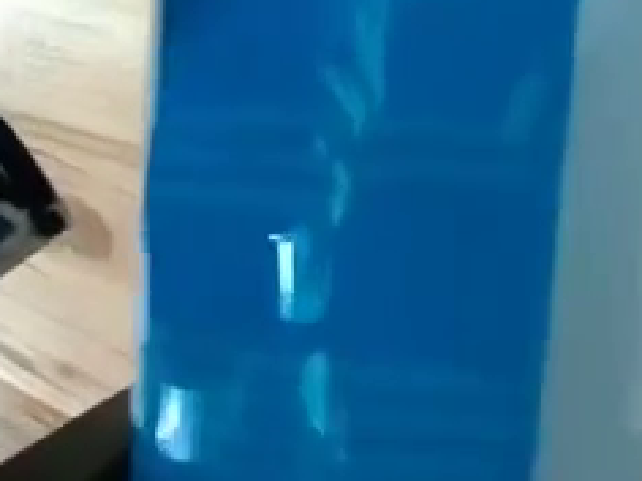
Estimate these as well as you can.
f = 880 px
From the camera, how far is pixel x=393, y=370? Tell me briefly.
About 2.7 inches.
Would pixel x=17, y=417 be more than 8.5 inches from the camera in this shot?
yes
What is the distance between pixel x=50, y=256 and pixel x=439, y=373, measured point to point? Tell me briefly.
Straight line: 9.5 inches.
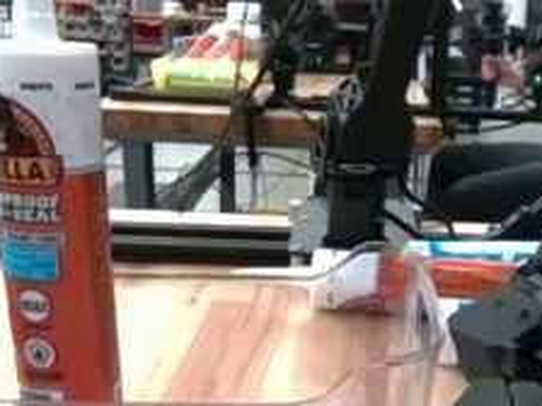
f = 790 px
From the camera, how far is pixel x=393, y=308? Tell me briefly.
About 26.0 inches.
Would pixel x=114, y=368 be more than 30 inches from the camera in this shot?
no
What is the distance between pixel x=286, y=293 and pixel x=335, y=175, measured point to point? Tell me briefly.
Straight line: 4.6 inches.
